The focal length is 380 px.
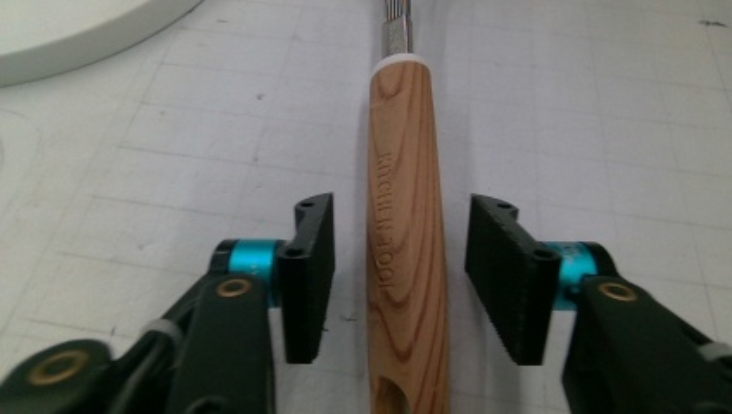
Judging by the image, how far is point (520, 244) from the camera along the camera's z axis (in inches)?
2.85

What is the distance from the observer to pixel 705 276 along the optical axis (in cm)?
11.1

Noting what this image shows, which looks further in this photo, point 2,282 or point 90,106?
point 90,106

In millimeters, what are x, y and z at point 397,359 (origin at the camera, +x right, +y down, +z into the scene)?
(7, 34, 85)

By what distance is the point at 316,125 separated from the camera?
0.133m

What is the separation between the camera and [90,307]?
107 mm

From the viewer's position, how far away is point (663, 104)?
0.453 ft

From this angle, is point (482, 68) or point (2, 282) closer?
point (2, 282)

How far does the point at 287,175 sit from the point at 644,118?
0.130 metres

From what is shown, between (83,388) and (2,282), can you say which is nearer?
(83,388)

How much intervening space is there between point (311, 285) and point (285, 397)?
4.4 centimetres

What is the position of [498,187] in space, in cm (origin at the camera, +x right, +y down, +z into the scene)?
(4.3, -0.7, 12.3)

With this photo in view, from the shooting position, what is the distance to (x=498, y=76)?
14.3 cm

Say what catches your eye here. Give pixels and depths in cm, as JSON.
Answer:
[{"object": "wooden handle", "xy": [406, 214], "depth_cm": 9.7}]

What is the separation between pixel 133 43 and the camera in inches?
5.84

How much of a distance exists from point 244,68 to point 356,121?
0.165 feet

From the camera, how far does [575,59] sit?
147mm

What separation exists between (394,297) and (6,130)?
0.490 feet
